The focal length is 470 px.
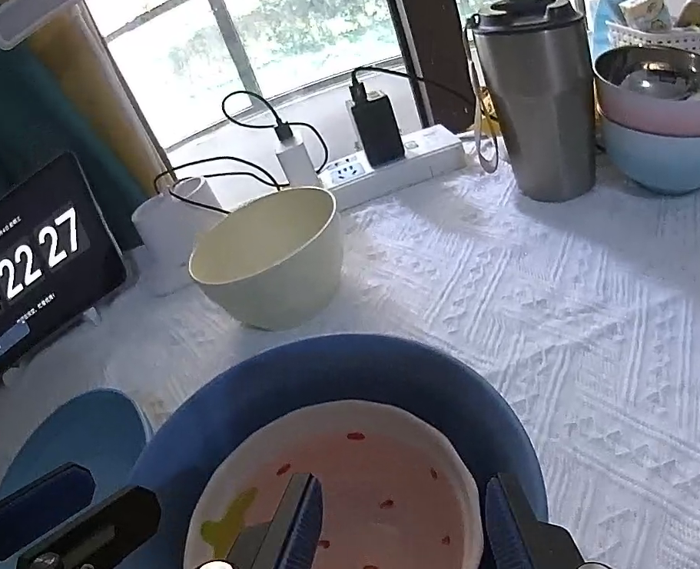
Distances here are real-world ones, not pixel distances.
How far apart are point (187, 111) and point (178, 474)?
6.655 feet

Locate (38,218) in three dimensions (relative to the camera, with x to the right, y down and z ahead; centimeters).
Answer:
(-35.8, -8.9, 45.6)

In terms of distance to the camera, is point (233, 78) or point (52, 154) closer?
point (52, 154)

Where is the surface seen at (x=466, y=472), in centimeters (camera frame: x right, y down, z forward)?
(4.1, 6.6, 15.4)

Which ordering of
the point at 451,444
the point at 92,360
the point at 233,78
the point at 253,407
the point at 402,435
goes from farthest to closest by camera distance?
the point at 233,78
the point at 92,360
the point at 253,407
the point at 402,435
the point at 451,444

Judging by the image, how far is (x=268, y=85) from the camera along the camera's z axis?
1.88m

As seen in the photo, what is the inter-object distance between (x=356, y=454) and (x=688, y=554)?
6.30 inches

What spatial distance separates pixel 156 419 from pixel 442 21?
1.737 ft

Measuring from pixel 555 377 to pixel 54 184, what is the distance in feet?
1.75

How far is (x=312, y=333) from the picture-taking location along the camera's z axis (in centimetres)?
34.0

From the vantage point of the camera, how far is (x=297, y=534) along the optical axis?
3.56 inches

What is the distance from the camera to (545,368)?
0.813ft

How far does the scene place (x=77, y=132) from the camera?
444 mm

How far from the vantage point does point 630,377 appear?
0.22 m

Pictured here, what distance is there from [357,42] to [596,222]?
5.837 feet

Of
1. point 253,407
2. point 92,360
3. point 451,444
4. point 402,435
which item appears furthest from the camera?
point 92,360

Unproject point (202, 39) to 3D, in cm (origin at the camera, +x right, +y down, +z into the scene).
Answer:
(-62.7, -103.3, 172.1)

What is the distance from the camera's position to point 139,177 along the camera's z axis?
50.4cm

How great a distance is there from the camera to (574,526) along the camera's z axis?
17.4cm

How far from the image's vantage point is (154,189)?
0.52 meters

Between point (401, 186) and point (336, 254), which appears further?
point (401, 186)

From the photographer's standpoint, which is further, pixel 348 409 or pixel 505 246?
pixel 505 246

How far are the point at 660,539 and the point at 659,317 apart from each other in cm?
14.1
